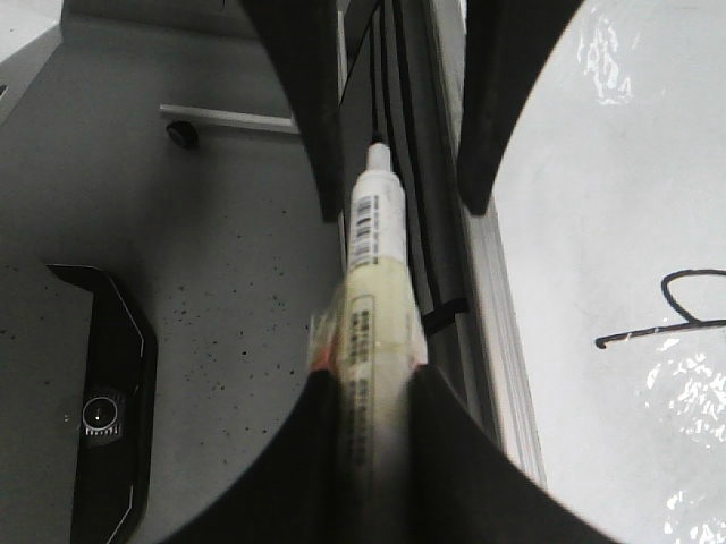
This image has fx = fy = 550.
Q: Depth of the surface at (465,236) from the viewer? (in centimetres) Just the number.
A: 35.1
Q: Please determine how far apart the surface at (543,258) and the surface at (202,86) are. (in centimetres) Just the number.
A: 116.4
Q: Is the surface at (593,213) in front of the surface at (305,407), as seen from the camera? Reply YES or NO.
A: NO
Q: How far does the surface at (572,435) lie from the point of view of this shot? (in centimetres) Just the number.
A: 28.8
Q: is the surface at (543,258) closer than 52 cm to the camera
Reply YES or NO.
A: YES
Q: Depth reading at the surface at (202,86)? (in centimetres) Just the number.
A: 129.7
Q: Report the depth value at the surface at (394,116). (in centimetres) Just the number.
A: 57.0
